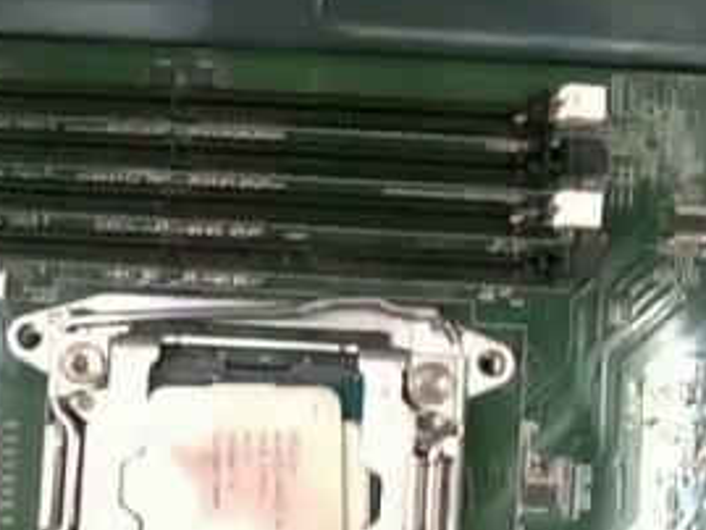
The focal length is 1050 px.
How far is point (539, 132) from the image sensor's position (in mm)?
212

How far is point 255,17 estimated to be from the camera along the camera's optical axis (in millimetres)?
209

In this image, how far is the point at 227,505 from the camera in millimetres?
198

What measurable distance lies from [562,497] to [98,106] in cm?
12.4

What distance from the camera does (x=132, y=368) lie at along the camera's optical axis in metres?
0.202

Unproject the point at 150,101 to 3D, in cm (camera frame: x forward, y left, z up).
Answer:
(21.5, 4.2, 3.3)

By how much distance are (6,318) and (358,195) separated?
7.6cm

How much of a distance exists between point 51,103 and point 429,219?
8.1cm

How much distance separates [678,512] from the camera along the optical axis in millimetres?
212

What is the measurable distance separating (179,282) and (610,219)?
0.292ft

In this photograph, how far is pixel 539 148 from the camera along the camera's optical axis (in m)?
0.210

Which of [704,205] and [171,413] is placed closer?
[171,413]

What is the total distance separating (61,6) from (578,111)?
10.3cm

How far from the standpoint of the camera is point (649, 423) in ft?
0.702

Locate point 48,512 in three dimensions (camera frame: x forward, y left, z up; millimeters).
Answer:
(200, 60, -49)

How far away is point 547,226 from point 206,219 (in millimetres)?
68

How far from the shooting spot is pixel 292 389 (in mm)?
202

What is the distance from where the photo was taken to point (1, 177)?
0.696 ft

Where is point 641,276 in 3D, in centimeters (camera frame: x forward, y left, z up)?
(21.8, -5.8, -0.3)
